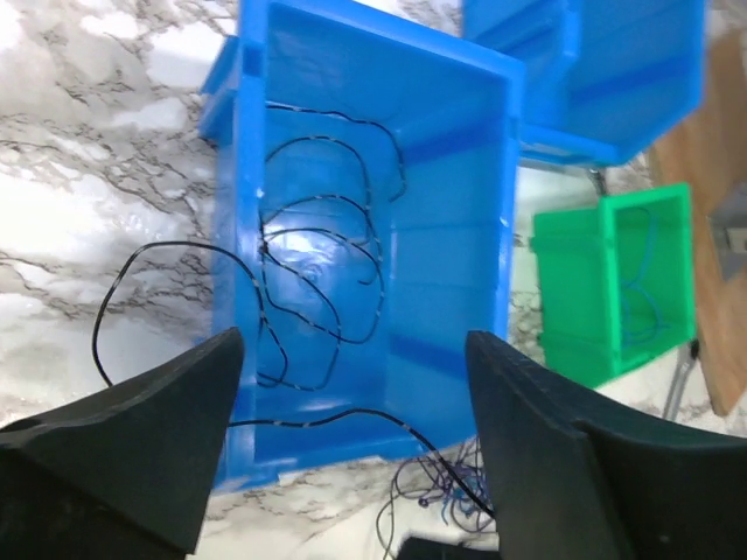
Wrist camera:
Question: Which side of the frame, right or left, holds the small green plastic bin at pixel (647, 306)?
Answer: right

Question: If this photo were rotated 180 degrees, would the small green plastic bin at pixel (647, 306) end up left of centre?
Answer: yes

